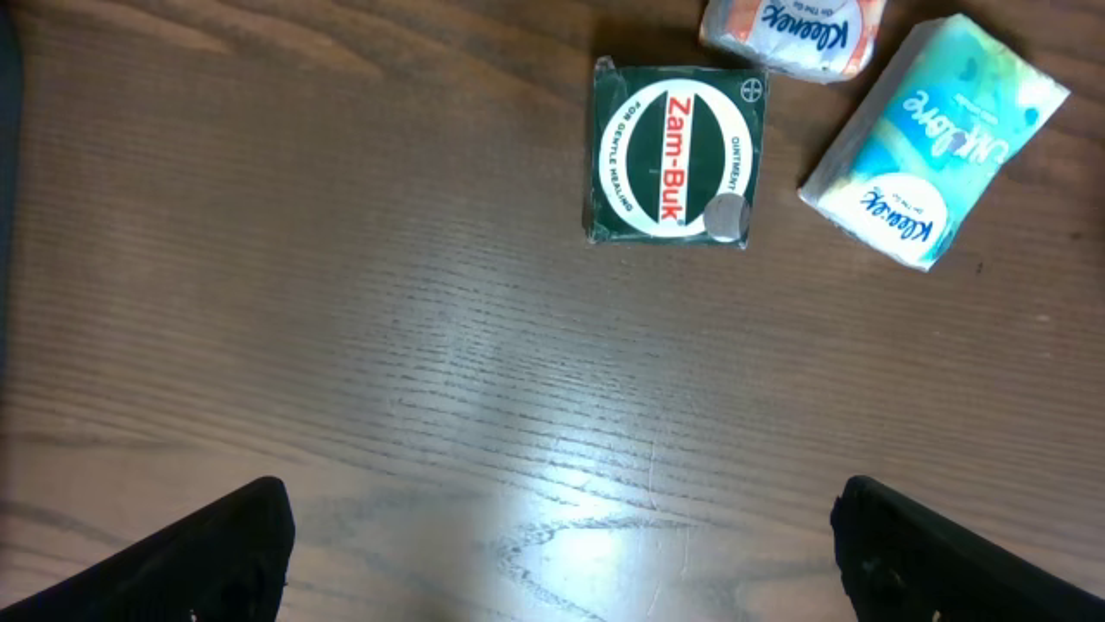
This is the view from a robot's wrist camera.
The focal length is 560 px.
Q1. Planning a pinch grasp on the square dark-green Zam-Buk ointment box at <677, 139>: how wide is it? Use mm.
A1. 60

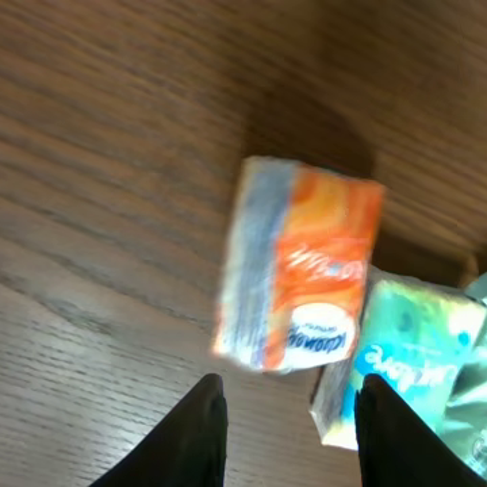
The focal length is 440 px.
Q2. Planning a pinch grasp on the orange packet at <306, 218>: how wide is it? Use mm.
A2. 52

